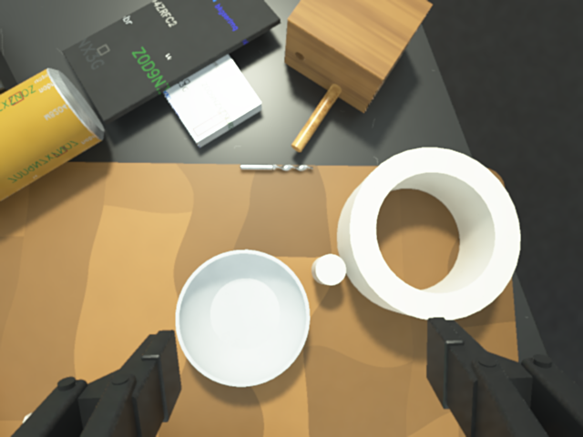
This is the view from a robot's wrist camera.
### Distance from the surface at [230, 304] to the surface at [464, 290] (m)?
0.152

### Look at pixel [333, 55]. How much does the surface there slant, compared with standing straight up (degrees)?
1

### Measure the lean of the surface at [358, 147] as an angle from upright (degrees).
90

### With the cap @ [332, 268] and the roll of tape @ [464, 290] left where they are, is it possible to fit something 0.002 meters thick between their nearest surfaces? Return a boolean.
true

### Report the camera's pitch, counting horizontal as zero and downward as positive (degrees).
81

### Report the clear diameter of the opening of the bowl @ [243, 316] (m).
0.080

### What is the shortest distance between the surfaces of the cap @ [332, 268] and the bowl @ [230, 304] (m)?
0.012

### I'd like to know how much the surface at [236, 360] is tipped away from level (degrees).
49

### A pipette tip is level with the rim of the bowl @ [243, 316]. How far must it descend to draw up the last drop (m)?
0.025

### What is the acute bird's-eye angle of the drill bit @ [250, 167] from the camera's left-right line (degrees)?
0

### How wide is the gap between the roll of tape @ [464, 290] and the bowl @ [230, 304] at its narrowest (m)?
0.034

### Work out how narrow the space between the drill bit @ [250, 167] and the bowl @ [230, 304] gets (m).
0.064

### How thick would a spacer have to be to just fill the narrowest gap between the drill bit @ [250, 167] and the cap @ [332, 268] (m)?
0.064

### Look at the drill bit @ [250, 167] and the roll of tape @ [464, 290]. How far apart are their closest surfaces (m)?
0.033

